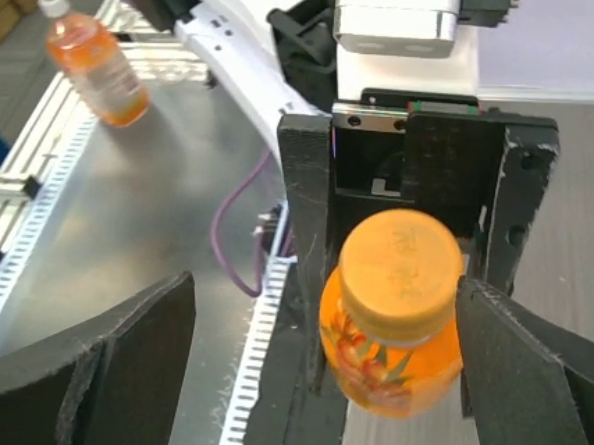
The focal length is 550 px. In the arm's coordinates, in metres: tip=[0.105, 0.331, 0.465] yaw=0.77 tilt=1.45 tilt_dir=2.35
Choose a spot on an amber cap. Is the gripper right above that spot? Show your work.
Amber cap: at (401, 266)
Spot straight below the gripper: (343, 357)
Gap right in the image ≈ 0.022 m
Gap up in the image ≈ 0.013 m
Image right, in the arm's axes = (cos(yaw), sin(yaw)) = (cos(0.77), sin(0.77)) = (0.718, 0.696)
Image up, in the arm's axes = (-sin(yaw), cos(yaw)) = (-0.696, 0.718)
Move = gap right × image right + gap up × image up = 0.022 × (0.718, 0.696) + 0.013 × (-0.696, 0.718) = (0.007, 0.025) m
Target = tip + move = (0.105, 0.331) + (0.007, 0.025) = (0.112, 0.356) m
Distance to move = √(0.007² + 0.025²) = 0.026 m
Lined up (within 0.02 m)? 0.026 ≥ 0.02, so no
